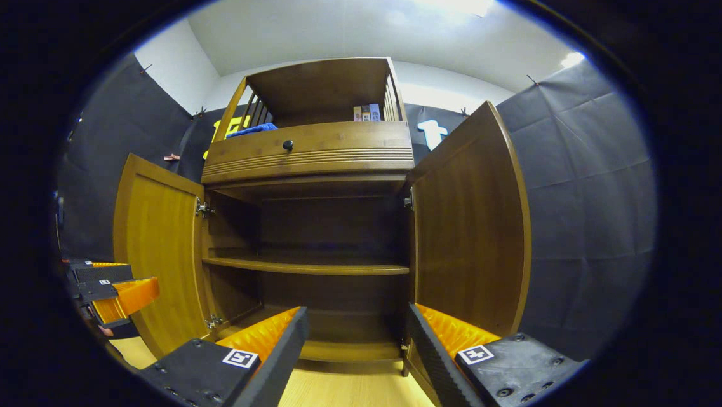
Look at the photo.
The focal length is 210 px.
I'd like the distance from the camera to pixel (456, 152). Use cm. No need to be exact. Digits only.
24
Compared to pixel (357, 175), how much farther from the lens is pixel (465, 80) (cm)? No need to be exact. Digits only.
101
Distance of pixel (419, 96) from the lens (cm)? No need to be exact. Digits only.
131
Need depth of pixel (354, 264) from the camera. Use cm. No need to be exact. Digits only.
49
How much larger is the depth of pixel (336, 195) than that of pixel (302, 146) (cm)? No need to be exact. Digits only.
18
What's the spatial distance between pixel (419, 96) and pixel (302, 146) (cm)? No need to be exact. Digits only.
129
